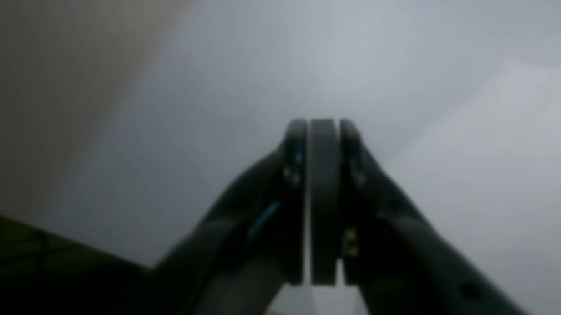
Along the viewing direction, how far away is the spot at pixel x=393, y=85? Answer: Close to 7.2 inches.
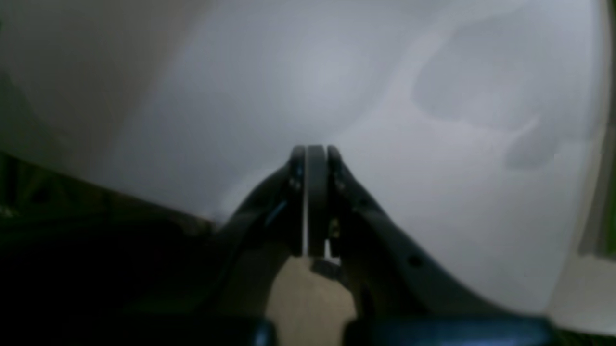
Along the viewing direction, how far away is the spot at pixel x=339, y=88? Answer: Close to 6.9 inches.
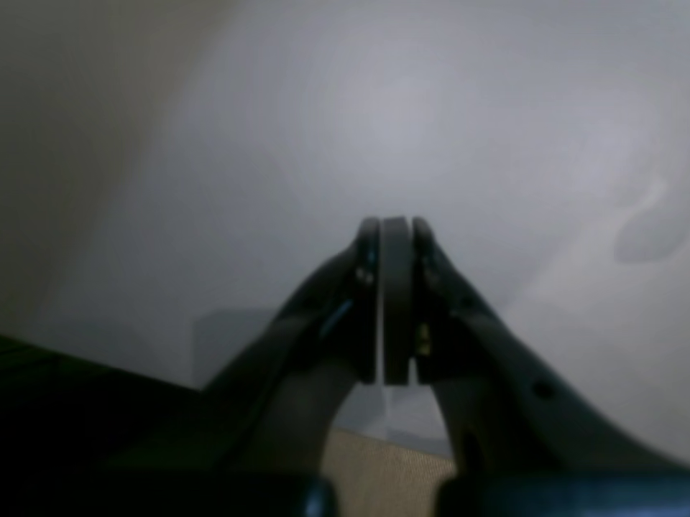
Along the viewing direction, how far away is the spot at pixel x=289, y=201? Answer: Close to 6.8 inches.
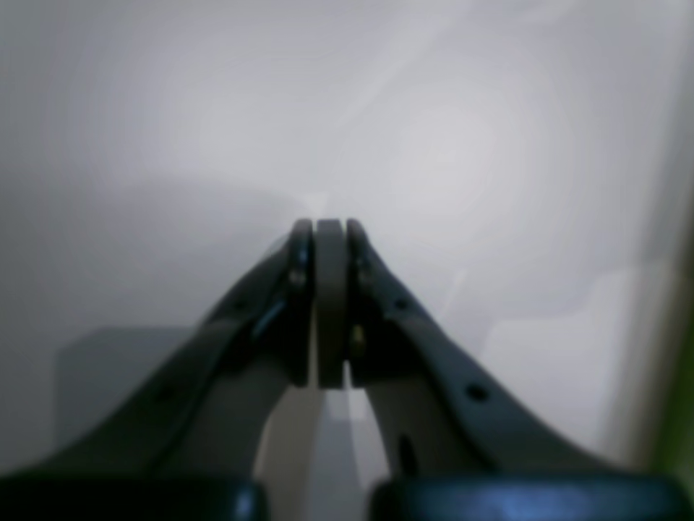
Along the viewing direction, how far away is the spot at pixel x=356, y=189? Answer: Close to 5.0 inches.
